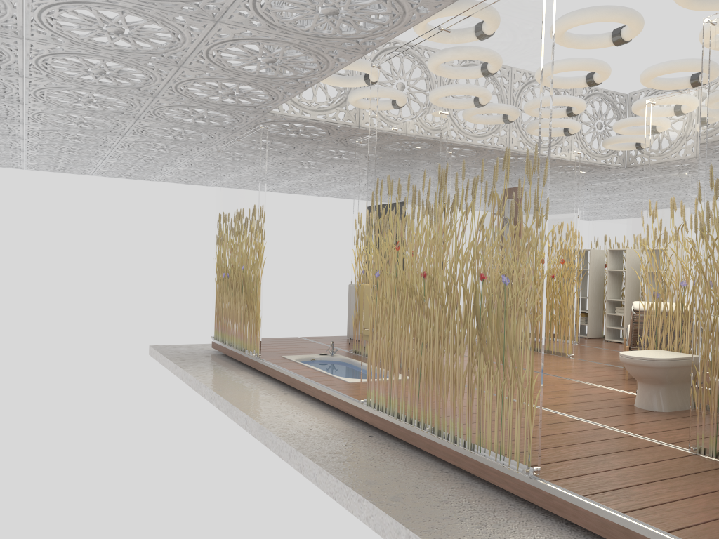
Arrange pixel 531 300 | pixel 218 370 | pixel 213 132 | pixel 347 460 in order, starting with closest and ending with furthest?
1. pixel 531 300
2. pixel 347 460
3. pixel 218 370
4. pixel 213 132

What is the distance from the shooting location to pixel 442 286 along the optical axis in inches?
152

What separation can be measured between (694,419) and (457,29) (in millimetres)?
2741

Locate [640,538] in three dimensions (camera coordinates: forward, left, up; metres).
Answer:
(2.61, -1.18, -1.13)

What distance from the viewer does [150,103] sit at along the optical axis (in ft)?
22.7

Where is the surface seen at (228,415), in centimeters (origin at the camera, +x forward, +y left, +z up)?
(544, 114, -127)

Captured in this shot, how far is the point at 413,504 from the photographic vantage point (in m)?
3.21

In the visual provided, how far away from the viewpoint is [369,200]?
15.4 ft

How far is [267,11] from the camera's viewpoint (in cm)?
431

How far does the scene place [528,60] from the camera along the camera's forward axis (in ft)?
10.7

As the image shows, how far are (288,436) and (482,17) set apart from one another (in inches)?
119

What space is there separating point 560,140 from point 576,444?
662cm

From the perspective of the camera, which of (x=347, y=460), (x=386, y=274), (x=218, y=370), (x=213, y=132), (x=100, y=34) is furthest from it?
(x=213, y=132)

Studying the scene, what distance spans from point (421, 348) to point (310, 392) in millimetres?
1877

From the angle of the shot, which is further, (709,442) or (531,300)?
(709,442)

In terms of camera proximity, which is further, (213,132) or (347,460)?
(213,132)

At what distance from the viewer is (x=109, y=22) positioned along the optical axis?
181 inches

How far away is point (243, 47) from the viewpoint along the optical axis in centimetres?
504

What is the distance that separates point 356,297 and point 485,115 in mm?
4217

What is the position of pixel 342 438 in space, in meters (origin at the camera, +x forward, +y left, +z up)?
(4.41, 0.12, -1.20)

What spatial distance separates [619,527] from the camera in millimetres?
2700

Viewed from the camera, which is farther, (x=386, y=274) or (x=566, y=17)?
(x=566, y=17)

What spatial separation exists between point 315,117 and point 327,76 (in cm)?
185
